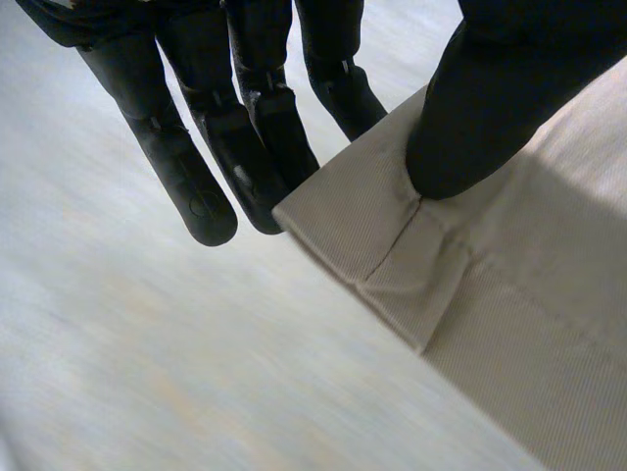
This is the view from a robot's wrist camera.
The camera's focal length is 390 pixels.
How far does the spot at [4, 363] lie from the point of view of this shot in cm? 58.8 cm
How far does the spot at [319, 452] lie from the point of view of this shot in cm? 47.0 cm
How far does the spot at [449, 451] lie from the point of view of this shot in cm? 44.8 cm
How far does the spot at [114, 145] lie from the point of view of this shot in cm? 71.5 cm
How far does the spot at [75, 190] lie from the point of view of this shot in cm? 69.1 cm
